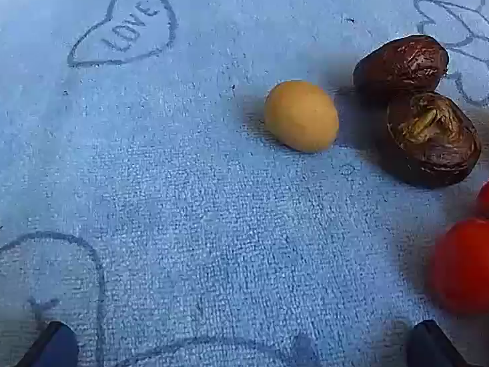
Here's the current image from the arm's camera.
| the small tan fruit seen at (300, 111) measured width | 2.8 centimeters |
